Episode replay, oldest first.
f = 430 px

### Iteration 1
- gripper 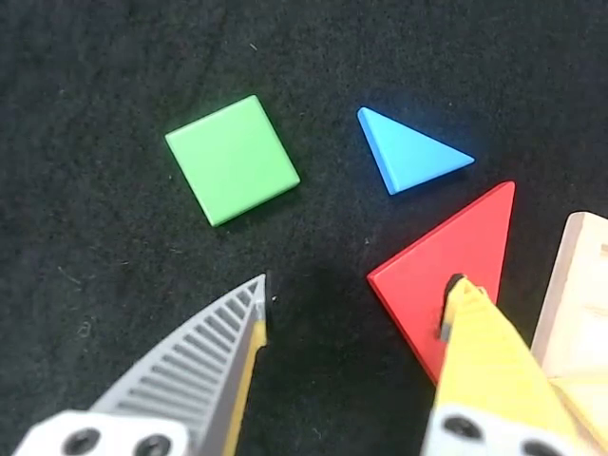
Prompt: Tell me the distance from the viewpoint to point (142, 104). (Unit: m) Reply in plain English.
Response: Maybe 0.157 m.


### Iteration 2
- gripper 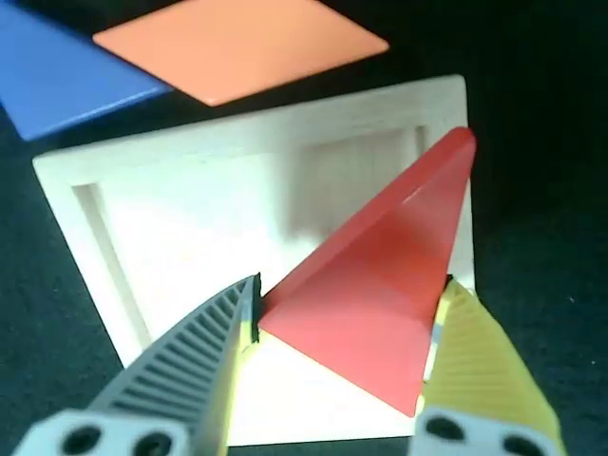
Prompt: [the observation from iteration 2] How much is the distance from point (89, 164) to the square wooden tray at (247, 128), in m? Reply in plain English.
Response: Somewhere around 0.049 m.

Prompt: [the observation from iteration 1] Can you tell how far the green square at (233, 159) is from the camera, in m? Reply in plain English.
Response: It's about 0.150 m away.


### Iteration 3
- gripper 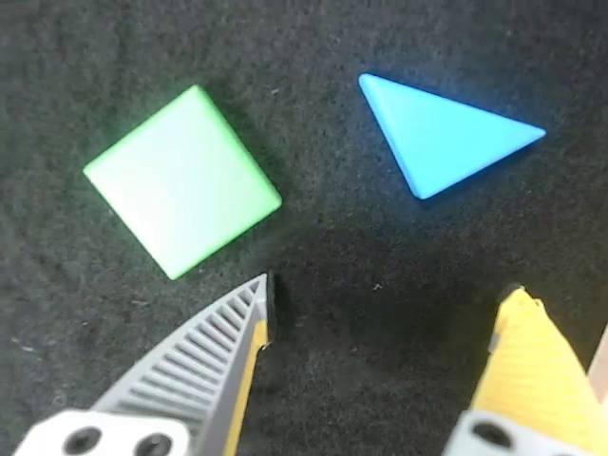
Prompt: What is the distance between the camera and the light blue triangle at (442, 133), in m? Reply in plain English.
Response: Around 0.105 m.

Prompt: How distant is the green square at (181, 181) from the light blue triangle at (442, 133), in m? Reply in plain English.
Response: My estimate is 0.065 m.

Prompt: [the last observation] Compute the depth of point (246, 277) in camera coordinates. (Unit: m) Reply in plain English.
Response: Roughly 0.122 m.

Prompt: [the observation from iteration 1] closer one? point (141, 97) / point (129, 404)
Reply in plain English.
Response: Pretty sure it's point (129, 404).


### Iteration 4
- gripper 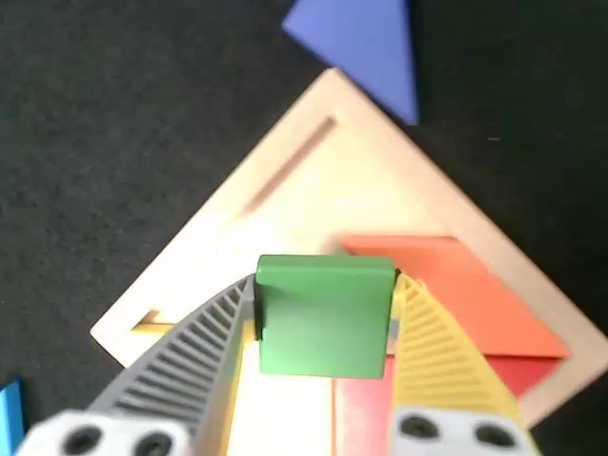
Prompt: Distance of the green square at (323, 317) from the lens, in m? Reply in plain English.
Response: Around 0.117 m.

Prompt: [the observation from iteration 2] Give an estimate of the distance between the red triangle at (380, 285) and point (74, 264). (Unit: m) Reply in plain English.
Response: Somewhere around 0.108 m.

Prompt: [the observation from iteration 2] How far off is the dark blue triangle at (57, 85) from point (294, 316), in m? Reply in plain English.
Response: ~0.090 m

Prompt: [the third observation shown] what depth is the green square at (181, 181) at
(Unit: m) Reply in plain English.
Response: Its depth is about 0.106 m.

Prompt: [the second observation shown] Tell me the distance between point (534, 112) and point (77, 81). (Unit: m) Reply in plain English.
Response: Approximately 0.124 m.

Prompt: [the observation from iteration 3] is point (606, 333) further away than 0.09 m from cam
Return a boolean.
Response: True

